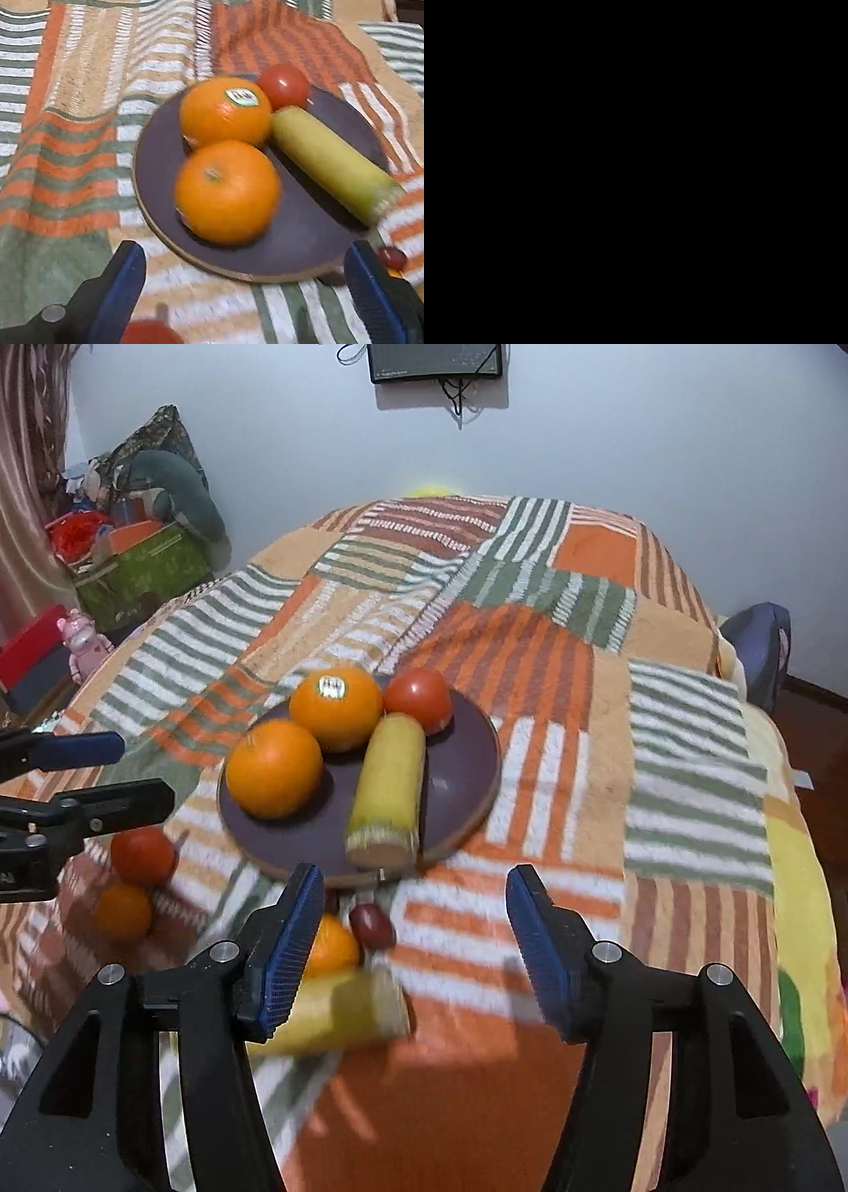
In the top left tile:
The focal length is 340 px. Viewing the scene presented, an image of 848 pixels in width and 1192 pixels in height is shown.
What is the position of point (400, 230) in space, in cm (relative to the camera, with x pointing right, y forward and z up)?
(13.6, 21.7, -4.4)

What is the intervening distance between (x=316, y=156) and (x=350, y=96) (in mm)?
116

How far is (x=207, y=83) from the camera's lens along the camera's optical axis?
0.236m

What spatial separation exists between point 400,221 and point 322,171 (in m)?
0.076

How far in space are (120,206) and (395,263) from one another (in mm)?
189

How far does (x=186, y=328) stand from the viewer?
0.601 ft

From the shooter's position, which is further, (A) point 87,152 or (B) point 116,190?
(A) point 87,152

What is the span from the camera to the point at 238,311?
0.189m

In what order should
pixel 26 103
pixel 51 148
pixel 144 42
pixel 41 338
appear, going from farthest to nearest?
pixel 144 42 > pixel 26 103 > pixel 51 148 > pixel 41 338

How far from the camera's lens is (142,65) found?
29.7 cm

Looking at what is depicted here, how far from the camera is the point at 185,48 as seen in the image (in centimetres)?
31.8

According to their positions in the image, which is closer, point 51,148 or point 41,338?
point 41,338

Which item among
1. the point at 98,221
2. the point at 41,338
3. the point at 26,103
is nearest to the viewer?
the point at 41,338

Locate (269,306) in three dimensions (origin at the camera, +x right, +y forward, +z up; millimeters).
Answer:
(33, 189, -81)

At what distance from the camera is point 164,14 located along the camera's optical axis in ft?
1.170

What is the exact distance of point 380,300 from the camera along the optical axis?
79 millimetres

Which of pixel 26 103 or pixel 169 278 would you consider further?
pixel 26 103

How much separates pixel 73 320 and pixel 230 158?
0.465 ft

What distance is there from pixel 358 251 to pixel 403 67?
0.329 m

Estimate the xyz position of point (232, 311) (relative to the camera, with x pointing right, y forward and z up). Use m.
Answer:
(0.010, 0.189, -0.082)

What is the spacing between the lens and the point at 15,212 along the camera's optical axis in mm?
208

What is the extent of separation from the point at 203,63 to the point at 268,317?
23.8 centimetres

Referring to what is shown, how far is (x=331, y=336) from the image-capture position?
179 millimetres
